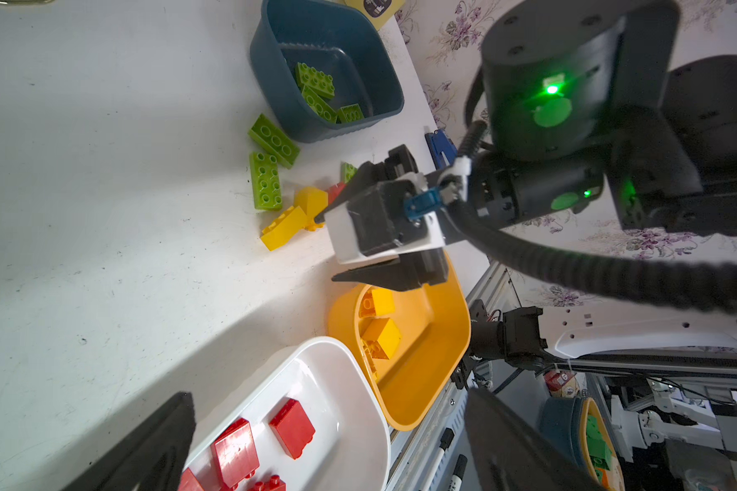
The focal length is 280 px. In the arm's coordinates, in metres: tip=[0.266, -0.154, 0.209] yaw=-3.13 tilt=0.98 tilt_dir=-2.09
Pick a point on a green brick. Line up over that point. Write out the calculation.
Green brick: pixel (264, 132)
Going straight down, the gripper lands at: (190, 372)
Error right in the picture ≈ 0.043 m
Error up in the picture ≈ 0.253 m
Picture right, in the arm's axes = (cos(yaw), sin(yaw)) = (cos(-3.13), sin(-3.13)) = (-1.000, -0.012)
Picture up, in the arm's axes = (-sin(yaw), cos(yaw)) = (0.012, -1.000)
Move = error right × picture right + error up × picture up = 0.043 × (-1.000, -0.012) + 0.253 × (0.012, -1.000) = (-0.040, -0.254) m
Goal = tip + move = (0.266, -0.154) + (-0.040, -0.254) = (0.226, -0.408) m
Length of the move = √((-0.040)² + (-0.254)²) = 0.257 m
Already lined up (within 0.02 m)? 0.257 ≥ 0.02, so no
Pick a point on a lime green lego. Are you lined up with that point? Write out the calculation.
Lime green lego: pixel (311, 77)
Going straight down, the gripper lands at: (190, 372)
Error right in the picture ≈ 0.104 m
Error up in the picture ≈ 0.372 m
Picture right, in the arm's axes = (cos(yaw), sin(yaw)) = (cos(-3.13), sin(-3.13)) = (-1.000, -0.012)
Picture up, in the arm's axes = (-sin(yaw), cos(yaw)) = (0.012, -1.000)
Move = error right × picture right + error up × picture up = 0.104 × (-1.000, -0.012) + 0.372 × (0.012, -1.000) = (-0.100, -0.373) m
Goal = tip + move = (0.266, -0.154) + (-0.100, -0.373) = (0.166, -0.527) m
Length of the move = √((-0.100)² + (-0.373)²) = 0.386 m
Lined up (within 0.02 m)? 0.386 ≥ 0.02, so no
